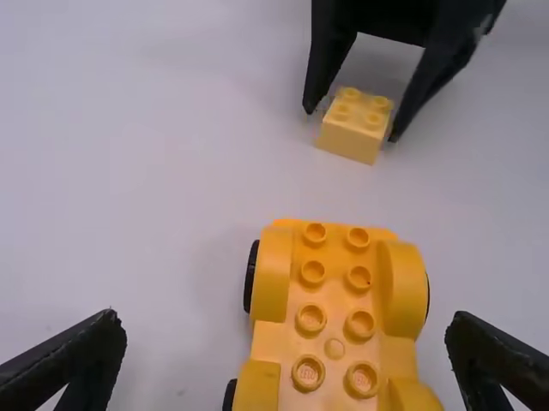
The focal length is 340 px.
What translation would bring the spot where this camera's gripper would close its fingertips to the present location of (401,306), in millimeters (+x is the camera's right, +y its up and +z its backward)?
(36, 4, -8)

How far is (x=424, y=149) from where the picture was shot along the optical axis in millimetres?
193

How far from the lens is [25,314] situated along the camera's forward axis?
0.122 m

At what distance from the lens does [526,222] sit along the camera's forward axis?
0.166 metres

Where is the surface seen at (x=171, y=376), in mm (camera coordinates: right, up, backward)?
(-38, -57, -114)

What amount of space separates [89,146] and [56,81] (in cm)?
7.0

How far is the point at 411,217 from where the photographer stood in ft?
0.531

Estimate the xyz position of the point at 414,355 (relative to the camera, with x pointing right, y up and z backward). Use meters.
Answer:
(0.040, -0.045, -0.101)

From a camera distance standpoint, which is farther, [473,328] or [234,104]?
[234,104]

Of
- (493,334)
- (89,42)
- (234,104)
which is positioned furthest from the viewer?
(89,42)

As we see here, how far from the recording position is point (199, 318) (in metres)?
0.126

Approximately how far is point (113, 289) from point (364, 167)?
0.435 feet

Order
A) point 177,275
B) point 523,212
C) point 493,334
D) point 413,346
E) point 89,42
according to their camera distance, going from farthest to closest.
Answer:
point 89,42, point 523,212, point 177,275, point 413,346, point 493,334

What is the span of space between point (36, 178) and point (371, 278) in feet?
0.531

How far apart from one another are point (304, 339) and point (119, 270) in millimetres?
81

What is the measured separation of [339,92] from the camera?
0.187 meters

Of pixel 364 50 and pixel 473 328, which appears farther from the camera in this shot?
pixel 364 50

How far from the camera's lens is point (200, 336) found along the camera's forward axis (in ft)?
0.401

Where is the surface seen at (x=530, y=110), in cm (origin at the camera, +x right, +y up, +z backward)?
(16.8, 6.6, -22.4)

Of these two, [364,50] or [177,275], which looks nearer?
[177,275]

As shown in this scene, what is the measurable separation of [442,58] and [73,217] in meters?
0.184

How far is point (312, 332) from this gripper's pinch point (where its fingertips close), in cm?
1.2

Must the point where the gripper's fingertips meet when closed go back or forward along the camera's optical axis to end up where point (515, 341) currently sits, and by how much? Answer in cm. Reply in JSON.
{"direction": "back", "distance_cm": 2.2}

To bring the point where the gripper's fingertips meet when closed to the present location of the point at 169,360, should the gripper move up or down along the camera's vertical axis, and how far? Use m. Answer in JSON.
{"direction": "down", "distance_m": 0.019}

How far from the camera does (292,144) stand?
18.8 centimetres

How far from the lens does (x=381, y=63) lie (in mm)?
247

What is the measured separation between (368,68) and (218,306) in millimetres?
199
